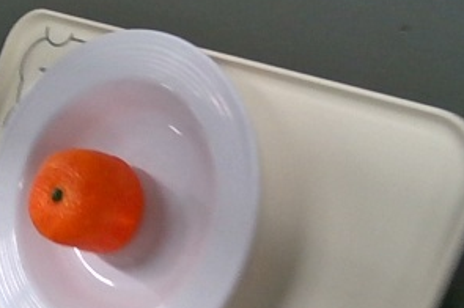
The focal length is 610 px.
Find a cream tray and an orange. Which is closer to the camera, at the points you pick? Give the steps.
Cream tray: at (368, 222), depth ~ 32.5 cm
Orange: at (88, 198), depth ~ 36.2 cm
Comparison: 32.5 < 36.2
Closer: cream tray
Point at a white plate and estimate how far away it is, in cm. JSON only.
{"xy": [197, 113], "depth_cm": 37.6}
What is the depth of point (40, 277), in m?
0.43
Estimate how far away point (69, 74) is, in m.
0.43
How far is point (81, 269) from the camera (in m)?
0.43
